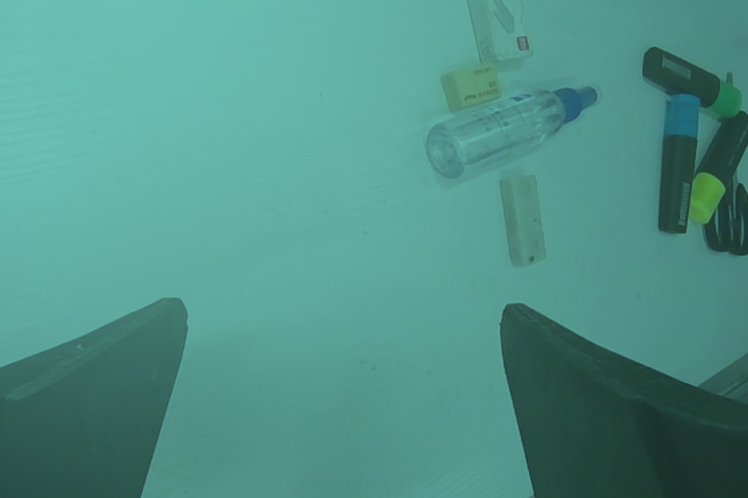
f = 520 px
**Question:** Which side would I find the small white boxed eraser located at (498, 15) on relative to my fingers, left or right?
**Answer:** right

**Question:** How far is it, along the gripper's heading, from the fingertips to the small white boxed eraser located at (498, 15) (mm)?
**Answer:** 222 millimetres

